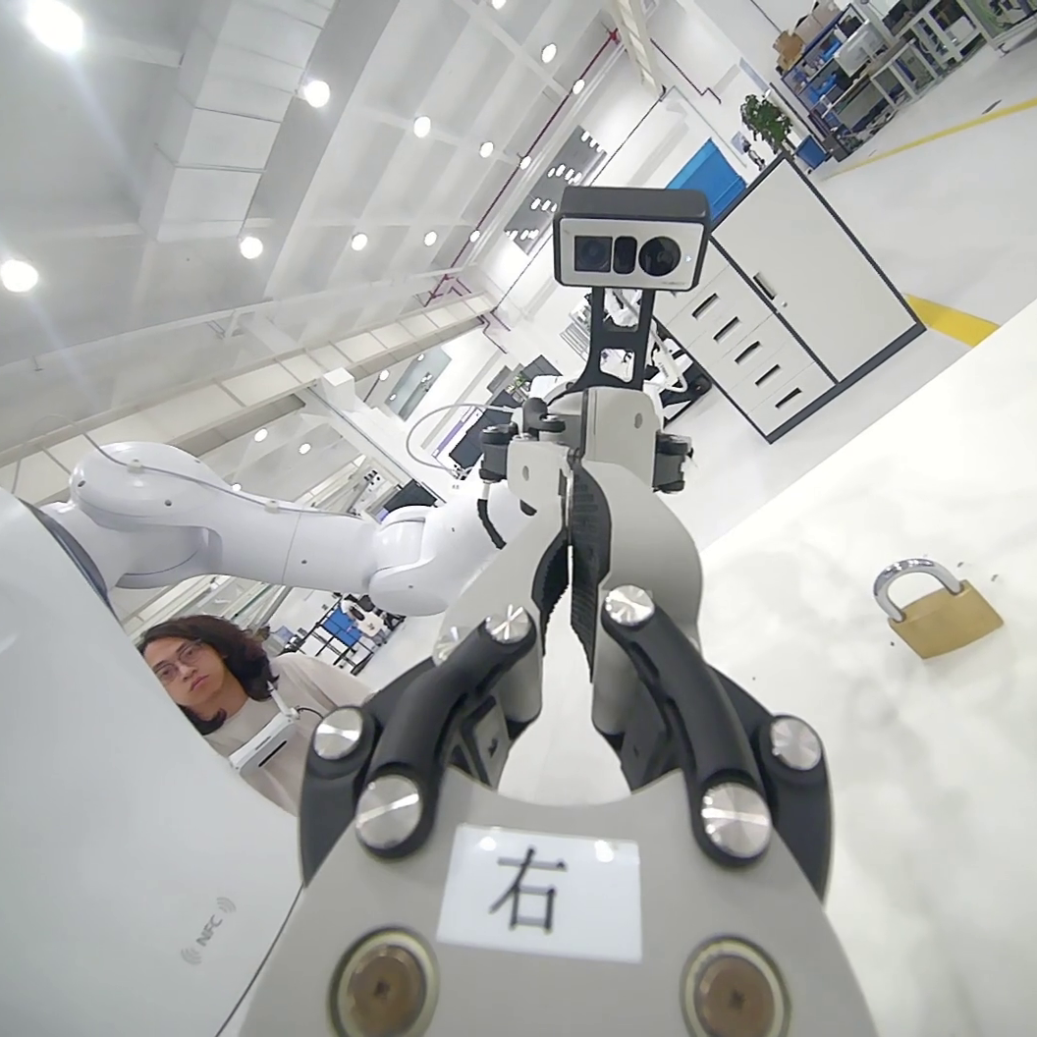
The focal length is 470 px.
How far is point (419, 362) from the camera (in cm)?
562.7
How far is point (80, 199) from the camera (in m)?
2.519
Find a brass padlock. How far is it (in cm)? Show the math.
Pixel: (952, 617)
Opposite edges: (901, 638), (958, 581)
Apparent size = √((958 - 901)² + (638 - 581)²) = 81 px
Real size ≈ 4.1 cm
Depth = focal length · real size / apparent size = 470 · 4.1 / 81 = 23.8 cm
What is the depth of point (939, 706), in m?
0.228
